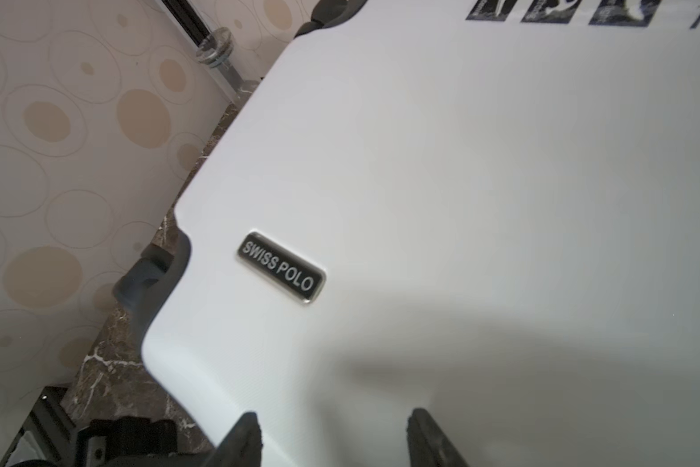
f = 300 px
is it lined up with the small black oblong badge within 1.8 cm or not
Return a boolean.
false

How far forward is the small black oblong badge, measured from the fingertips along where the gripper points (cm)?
7.6

